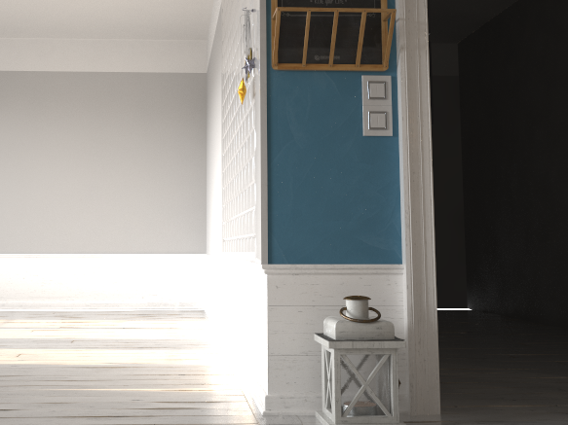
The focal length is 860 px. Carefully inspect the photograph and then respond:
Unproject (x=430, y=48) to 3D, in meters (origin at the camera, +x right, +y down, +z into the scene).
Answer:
(0.62, -0.70, 3.69)

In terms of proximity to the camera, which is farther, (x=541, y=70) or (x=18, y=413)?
(x=541, y=70)

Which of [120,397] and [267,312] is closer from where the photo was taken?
[267,312]

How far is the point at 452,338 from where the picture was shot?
655cm

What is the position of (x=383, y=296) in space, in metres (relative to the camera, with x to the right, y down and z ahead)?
(0.40, 0.34, 3.61)

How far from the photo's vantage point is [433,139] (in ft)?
32.5

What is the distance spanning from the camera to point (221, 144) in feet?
22.1

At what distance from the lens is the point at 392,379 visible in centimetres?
327

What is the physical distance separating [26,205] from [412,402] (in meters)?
6.66

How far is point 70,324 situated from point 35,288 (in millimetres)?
1956

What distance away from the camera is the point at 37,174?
9.30 m

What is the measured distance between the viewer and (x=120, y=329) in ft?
23.2

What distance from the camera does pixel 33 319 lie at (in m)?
7.96

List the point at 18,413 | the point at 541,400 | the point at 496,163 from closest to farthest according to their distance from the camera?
the point at 18,413 < the point at 541,400 < the point at 496,163

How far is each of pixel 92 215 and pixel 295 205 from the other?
6164mm

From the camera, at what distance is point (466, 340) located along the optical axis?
21.1 ft

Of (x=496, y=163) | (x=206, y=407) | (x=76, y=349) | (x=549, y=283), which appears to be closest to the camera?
(x=206, y=407)

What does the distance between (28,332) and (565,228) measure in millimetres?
4462

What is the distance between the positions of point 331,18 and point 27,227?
254 inches

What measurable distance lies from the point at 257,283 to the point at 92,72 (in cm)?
615

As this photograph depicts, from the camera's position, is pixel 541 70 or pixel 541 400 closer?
pixel 541 400

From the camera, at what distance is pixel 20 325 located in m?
7.36

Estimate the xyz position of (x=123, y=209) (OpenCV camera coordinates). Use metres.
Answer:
(-1.77, -0.03, 9.41)
